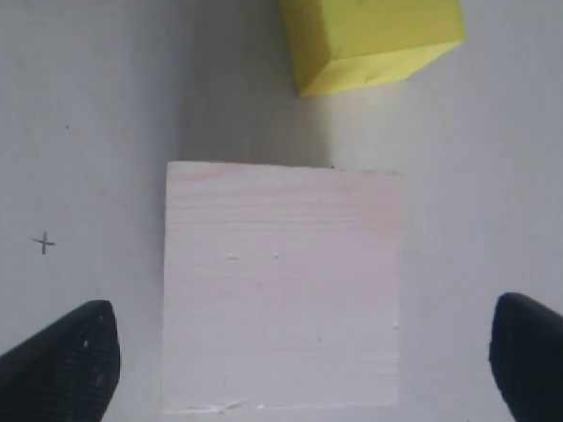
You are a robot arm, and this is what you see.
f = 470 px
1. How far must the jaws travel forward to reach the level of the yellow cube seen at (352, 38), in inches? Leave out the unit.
4
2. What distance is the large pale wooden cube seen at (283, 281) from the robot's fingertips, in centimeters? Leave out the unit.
4
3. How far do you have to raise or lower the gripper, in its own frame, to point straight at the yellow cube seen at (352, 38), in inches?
up by 3
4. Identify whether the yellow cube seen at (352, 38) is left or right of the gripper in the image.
right
